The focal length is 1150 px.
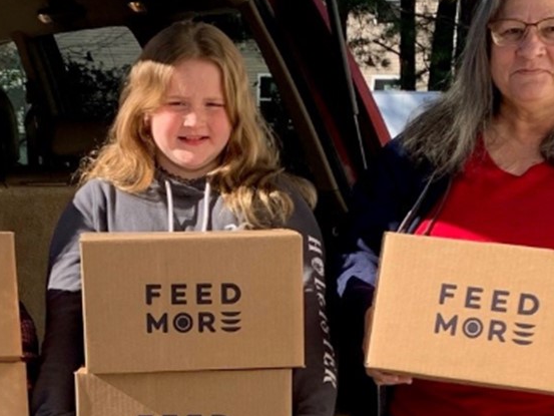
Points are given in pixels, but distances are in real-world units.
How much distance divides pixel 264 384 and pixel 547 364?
1.51 ft

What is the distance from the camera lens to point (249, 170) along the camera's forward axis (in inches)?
84.5

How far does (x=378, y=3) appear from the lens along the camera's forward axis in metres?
18.0

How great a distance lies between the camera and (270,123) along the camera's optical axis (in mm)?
3281

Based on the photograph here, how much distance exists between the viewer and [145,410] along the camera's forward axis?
193 centimetres

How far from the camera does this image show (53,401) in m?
1.97

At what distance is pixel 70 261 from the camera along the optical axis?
6.72 feet

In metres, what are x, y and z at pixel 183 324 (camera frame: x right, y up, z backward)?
(-0.16, -0.20, -1.92)

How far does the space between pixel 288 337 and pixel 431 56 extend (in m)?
17.1

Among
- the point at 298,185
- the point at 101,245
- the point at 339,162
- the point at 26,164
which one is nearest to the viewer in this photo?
the point at 101,245

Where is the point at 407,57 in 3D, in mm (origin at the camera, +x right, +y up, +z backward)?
(2071, 2417, -18798)

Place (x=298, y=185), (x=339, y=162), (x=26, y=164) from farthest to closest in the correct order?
(x=26, y=164), (x=339, y=162), (x=298, y=185)

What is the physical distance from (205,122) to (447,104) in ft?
1.49

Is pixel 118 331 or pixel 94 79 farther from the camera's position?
pixel 94 79

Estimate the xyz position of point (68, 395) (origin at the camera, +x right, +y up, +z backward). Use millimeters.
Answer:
(-366, -331, -1991)

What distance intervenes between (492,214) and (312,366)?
42 cm

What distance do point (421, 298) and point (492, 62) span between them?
46cm

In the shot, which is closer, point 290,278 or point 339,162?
point 290,278

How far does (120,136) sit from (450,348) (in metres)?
0.72

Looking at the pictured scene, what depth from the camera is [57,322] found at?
2.02 meters

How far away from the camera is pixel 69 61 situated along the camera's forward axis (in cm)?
405

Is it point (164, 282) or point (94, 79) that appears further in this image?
point (94, 79)

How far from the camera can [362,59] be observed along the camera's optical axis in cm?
1935
